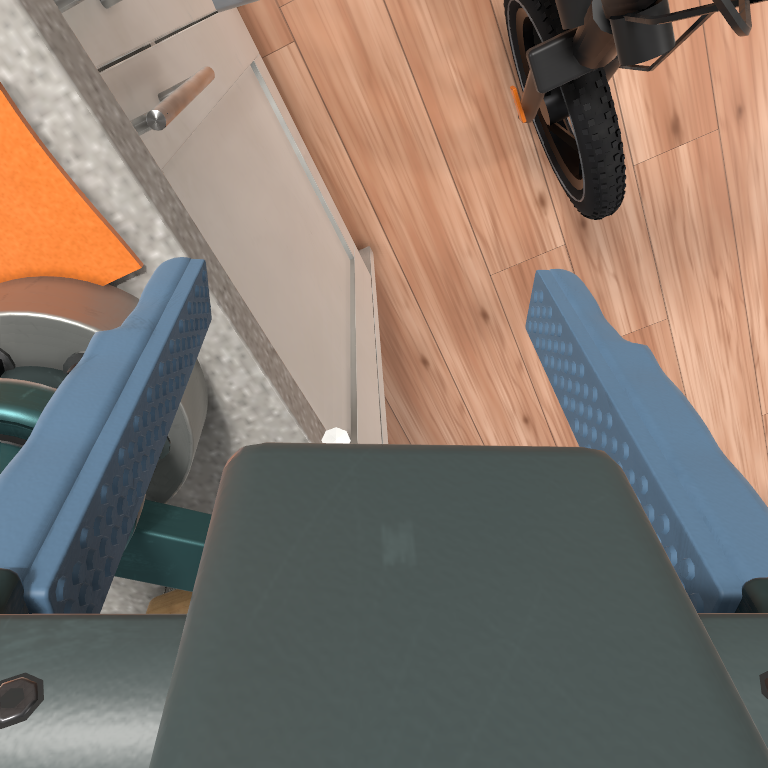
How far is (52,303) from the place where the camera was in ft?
1.062

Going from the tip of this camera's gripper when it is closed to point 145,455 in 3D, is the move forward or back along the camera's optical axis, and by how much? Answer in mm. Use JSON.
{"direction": "back", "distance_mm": 54}

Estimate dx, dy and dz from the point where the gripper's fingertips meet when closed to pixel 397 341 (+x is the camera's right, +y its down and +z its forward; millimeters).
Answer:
(32, -70, 1266)

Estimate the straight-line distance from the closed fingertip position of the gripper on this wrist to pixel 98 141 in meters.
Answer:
0.221

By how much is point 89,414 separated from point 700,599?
9.3 cm

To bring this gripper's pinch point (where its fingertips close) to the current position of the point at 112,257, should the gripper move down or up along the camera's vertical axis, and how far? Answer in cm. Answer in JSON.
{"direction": "up", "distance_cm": 4.3}

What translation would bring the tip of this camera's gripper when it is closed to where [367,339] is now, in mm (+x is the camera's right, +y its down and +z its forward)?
(-20, -40, 767)

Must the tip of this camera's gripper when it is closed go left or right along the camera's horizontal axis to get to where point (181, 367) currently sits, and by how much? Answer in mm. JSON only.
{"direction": "left", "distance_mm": 39}

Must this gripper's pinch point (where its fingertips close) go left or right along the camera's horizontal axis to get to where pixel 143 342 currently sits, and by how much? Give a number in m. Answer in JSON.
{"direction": "left", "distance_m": 0.042}

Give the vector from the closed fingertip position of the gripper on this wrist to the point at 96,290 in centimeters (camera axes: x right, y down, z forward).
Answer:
(-14.8, -2.6, 17.8)

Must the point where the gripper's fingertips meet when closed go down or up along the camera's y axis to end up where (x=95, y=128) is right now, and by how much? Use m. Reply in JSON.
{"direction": "up", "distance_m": 0.098}

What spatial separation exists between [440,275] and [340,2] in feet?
1.710

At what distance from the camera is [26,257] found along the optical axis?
13.42 inches

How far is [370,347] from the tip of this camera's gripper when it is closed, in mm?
767

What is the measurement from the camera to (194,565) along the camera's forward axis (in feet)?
1.156

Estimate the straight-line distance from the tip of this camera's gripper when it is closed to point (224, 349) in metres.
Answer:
0.233

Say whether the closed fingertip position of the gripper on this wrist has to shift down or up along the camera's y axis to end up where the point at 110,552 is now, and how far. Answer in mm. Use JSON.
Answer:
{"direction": "down", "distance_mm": 48}

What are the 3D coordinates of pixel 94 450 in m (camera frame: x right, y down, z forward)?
(-0.043, 0.010, 0.098)

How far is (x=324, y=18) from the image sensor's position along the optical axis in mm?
1087

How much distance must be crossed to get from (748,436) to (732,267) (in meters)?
0.485
